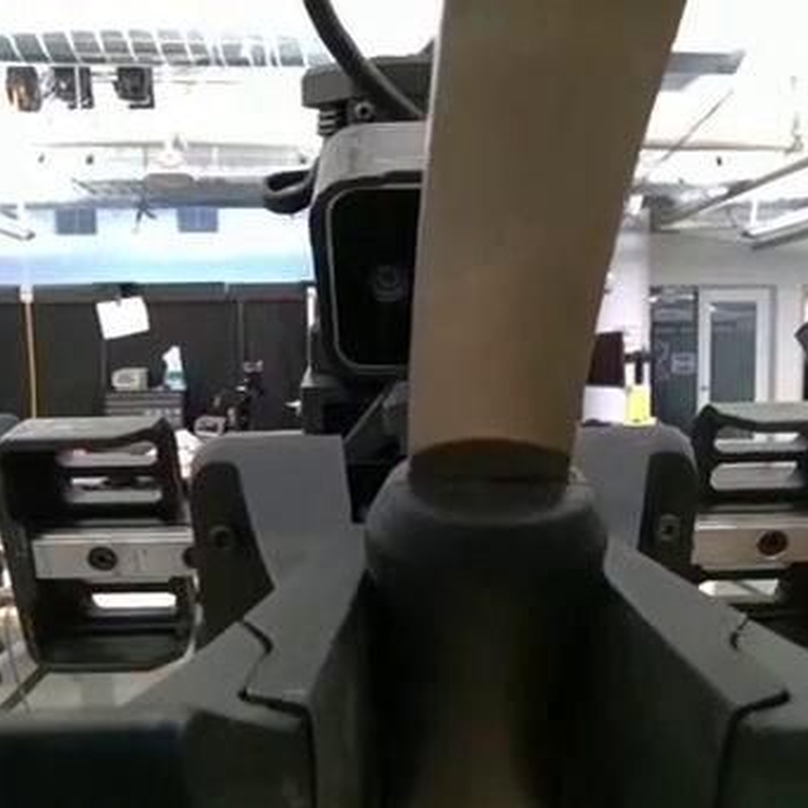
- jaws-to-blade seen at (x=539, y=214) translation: right 0 inches, up 2 inches, back 1 inch
